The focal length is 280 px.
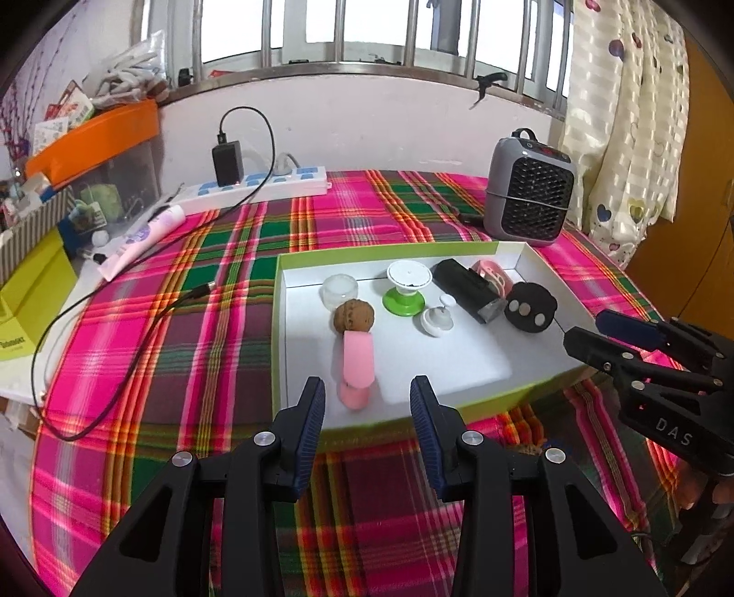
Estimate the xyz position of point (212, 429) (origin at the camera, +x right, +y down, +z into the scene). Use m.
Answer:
(-0.095, 0.072, 0.145)

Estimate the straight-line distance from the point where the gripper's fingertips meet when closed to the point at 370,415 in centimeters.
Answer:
3.8

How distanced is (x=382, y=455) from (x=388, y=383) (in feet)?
0.16

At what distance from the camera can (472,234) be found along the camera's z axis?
0.32 meters

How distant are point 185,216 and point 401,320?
333 millimetres

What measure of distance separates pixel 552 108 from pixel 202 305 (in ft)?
2.73

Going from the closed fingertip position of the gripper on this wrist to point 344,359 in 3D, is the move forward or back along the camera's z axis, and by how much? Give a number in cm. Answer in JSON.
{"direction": "forward", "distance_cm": 2.8}

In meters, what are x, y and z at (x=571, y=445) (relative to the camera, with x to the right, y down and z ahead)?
(0.139, 0.091, 0.139)

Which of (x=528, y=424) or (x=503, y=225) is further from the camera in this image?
(x=503, y=225)

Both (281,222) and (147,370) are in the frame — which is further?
(281,222)

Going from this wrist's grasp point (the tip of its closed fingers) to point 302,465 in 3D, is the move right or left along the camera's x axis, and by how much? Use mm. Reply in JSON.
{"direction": "left", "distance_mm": 18}

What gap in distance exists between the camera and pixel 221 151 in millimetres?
321

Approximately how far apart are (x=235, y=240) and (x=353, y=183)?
0.23 m

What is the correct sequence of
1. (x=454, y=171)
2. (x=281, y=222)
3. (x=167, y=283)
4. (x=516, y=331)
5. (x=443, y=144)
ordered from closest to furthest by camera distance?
(x=516, y=331)
(x=167, y=283)
(x=281, y=222)
(x=443, y=144)
(x=454, y=171)

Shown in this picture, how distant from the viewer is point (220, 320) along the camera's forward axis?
0.21 metres

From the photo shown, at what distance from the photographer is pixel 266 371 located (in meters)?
0.18

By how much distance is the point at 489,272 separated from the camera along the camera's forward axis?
236 millimetres

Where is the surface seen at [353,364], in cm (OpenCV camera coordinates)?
(-0.8, 2.9, 15.6)

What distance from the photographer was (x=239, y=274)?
0.25m

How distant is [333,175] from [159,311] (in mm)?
369

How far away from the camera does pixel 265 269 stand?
253 mm

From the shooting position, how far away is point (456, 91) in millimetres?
430

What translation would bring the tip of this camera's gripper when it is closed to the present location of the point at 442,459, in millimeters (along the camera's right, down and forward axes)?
(22, 8, -58)

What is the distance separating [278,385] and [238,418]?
0.140 ft

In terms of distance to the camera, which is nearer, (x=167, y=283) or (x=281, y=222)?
(x=167, y=283)

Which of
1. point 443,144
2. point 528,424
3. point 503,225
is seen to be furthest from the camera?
point 443,144

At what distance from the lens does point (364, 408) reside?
16.2 cm
